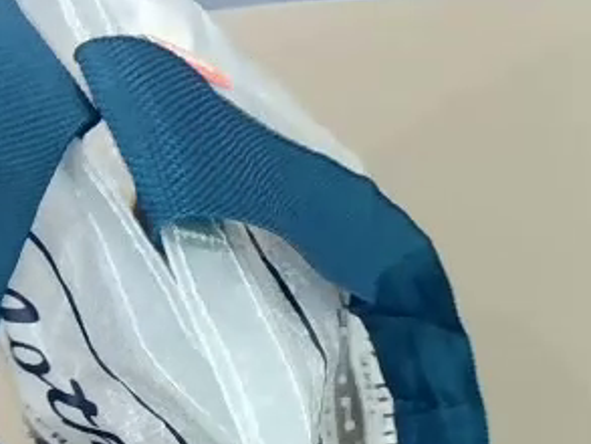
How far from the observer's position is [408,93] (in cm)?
52.5

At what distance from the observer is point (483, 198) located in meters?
0.519

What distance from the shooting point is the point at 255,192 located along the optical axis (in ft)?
0.401

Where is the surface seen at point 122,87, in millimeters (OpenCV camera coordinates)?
(-27, -21, 112)

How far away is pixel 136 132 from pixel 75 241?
25 millimetres

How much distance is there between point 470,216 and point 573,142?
0.108 meters

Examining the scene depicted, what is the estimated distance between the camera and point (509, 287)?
51.1 cm

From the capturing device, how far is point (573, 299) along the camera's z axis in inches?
20.30

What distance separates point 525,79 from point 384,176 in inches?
5.54

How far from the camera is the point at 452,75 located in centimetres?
53.2

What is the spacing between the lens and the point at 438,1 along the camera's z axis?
541mm

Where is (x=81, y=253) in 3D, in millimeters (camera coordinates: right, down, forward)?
(-38, 5, 127)

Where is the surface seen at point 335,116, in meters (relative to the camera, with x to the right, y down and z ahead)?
(0.028, -0.075, 0.515)

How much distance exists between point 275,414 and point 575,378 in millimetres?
444

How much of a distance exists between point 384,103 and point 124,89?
42.5cm

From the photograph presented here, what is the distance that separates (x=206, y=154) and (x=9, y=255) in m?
0.040

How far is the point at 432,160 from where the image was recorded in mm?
519

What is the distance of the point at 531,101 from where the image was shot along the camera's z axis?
1.761 ft
